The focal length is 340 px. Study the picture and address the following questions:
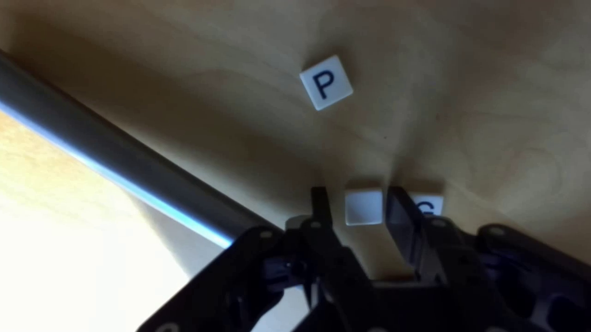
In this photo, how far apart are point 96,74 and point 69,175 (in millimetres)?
55

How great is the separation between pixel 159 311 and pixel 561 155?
18.2 centimetres

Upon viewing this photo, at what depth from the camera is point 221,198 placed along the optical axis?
150 mm

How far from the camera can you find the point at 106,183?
17.4cm

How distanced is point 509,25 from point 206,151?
0.484 ft

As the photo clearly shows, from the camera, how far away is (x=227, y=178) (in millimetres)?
172

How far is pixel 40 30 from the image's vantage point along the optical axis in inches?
5.99

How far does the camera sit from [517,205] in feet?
0.559

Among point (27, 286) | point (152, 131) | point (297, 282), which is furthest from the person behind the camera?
point (27, 286)

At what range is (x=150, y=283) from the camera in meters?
0.192

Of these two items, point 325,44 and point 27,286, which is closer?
point 325,44

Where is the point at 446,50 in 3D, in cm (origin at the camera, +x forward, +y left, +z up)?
(14.9, -6.5, 5.2)

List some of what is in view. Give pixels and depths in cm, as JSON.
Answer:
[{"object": "blank-faced tile", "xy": [364, 208], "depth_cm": 17.2}]

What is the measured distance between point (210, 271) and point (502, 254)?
0.310 ft

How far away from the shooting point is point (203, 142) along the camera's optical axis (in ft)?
0.545

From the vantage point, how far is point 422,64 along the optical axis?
151 millimetres

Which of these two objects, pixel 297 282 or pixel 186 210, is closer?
pixel 297 282

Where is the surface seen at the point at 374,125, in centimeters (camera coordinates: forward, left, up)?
(16.1, -3.6, 2.1)
